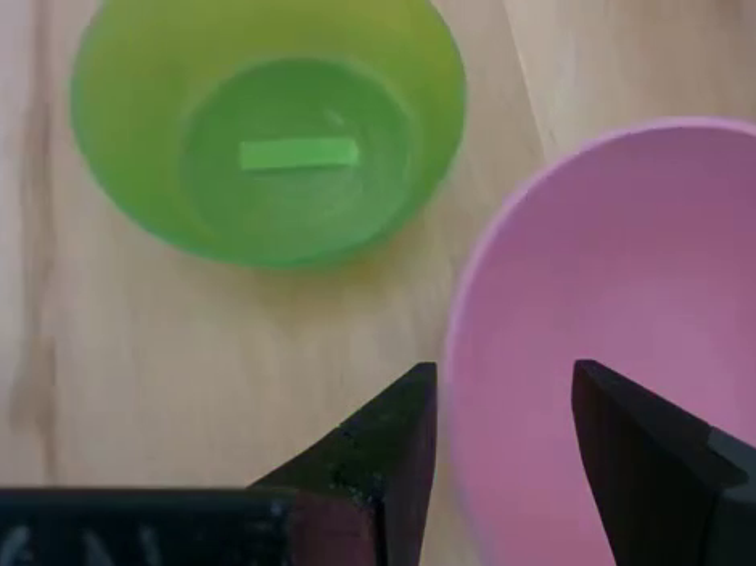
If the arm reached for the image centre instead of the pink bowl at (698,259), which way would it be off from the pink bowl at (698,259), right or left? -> left
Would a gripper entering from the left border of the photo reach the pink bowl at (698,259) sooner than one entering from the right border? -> no
